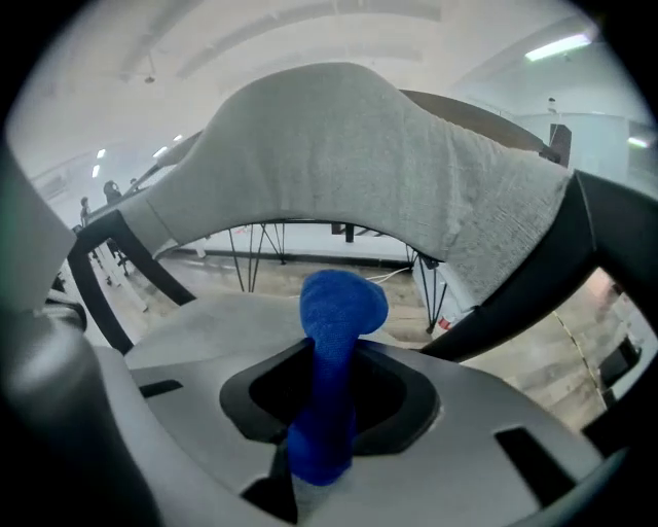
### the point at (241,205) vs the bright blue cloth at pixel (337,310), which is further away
point at (241,205)

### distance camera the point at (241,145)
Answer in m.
0.19

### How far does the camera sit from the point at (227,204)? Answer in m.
0.24

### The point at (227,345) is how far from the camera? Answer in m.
0.16

